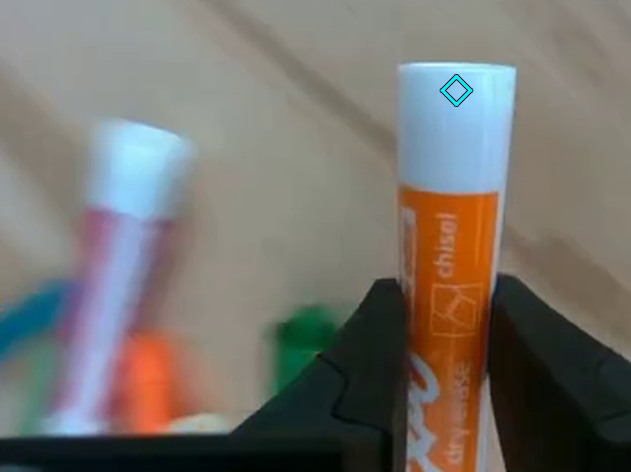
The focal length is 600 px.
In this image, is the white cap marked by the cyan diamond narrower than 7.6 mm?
no

